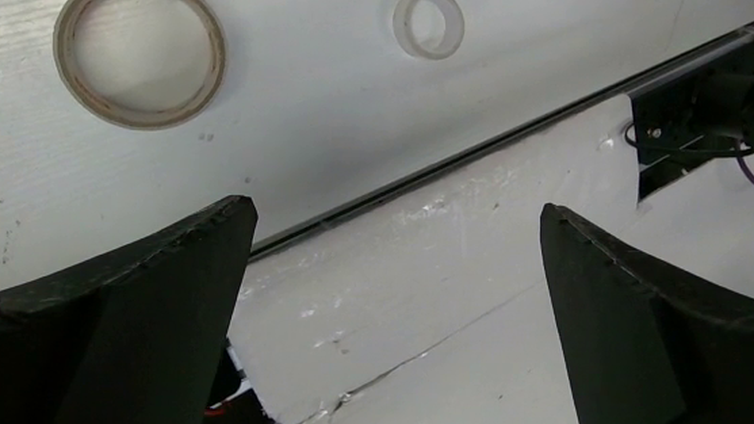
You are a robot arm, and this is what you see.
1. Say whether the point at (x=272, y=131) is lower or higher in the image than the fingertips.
higher
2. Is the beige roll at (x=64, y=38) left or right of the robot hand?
left
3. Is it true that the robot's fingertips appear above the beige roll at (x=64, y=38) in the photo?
no
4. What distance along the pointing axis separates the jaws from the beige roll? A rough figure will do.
13cm
